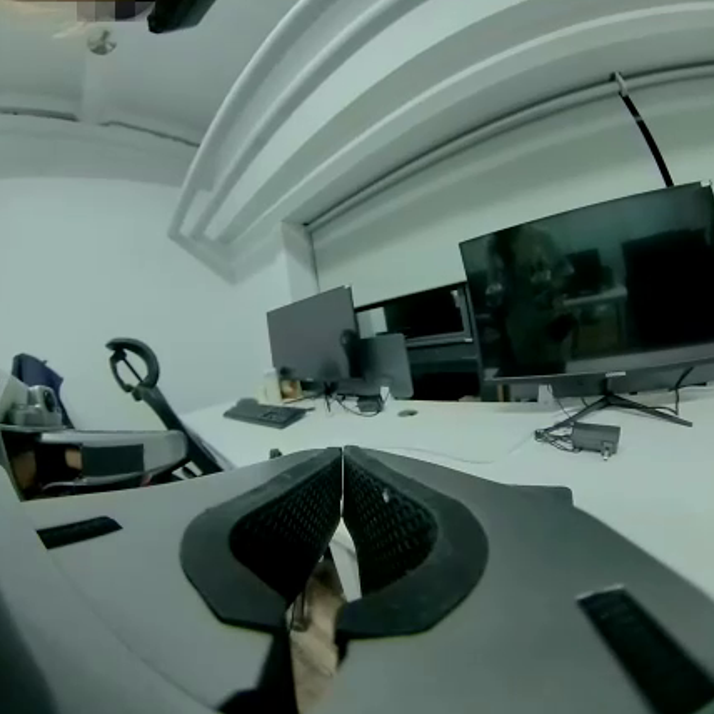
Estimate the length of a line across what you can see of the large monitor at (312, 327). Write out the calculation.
True size ≈ 34.8 cm
Endpoints: (309, 298), (320, 381)
Apparent size = √((320 − 309)² + (381 − 298)²) = 84 px
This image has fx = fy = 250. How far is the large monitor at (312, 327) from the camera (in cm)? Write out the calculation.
Depth = focal length × true size / apparent size = 250 × 34.8 / 84 = 103.6 cm
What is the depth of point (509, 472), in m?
0.355
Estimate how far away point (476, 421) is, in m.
0.589
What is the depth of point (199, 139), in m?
1.823
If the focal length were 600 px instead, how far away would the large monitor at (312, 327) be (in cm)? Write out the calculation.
Depth = focal length × true size / apparent size = 600 × 34.8 / 84 = 248.6 cm
